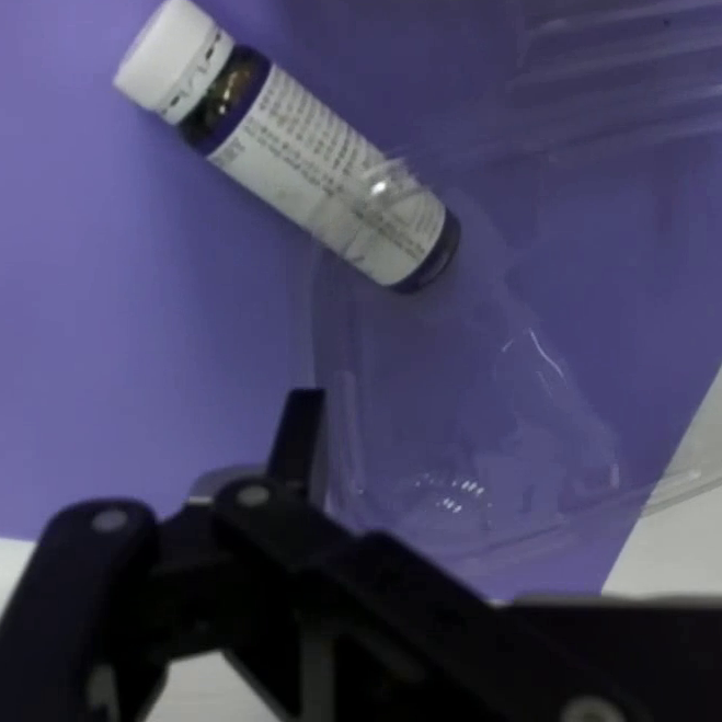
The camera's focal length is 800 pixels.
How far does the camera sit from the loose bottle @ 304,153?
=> 165 mm
